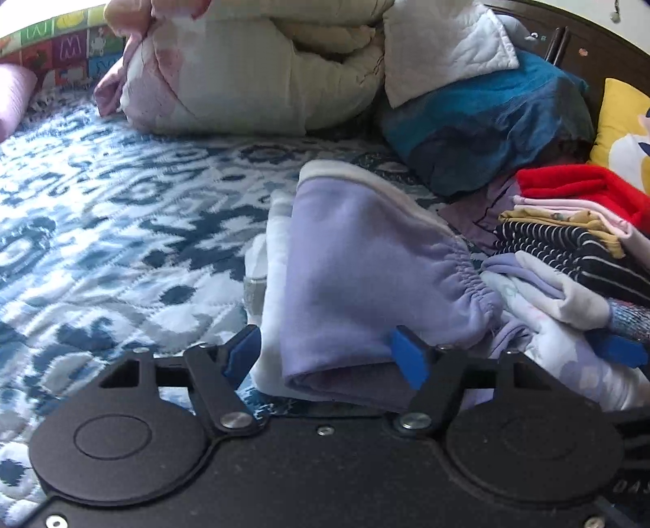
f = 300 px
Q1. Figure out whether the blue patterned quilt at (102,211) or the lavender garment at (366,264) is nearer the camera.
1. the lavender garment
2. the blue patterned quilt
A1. 1.

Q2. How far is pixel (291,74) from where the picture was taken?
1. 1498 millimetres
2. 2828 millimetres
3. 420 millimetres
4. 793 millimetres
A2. 3.

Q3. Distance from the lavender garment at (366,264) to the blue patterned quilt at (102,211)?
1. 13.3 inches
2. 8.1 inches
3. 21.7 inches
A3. 1.

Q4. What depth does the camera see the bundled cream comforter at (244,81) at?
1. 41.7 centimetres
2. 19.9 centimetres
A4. 1.

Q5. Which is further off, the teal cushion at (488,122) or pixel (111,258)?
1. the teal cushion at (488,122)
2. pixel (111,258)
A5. 1.

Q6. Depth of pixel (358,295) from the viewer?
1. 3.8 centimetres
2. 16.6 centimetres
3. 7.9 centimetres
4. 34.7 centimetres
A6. 2.

